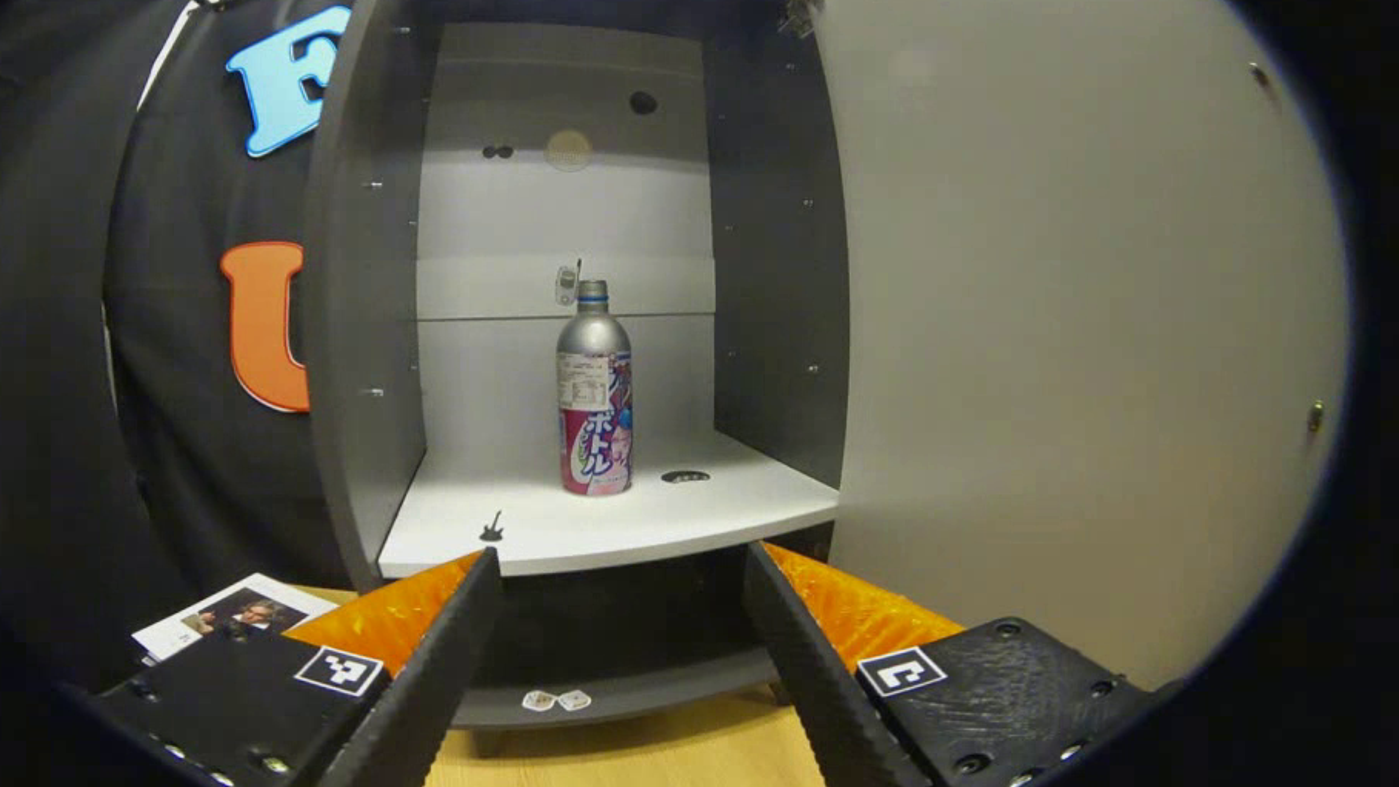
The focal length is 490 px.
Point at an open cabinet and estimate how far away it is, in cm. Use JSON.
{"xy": [363, 242], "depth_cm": 29.3}
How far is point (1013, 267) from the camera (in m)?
0.212
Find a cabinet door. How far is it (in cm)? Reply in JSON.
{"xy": [1041, 288], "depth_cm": 19.6}
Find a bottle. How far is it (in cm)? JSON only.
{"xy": [593, 388], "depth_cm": 38.3}
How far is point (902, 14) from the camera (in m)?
0.242
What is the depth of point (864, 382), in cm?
34.5
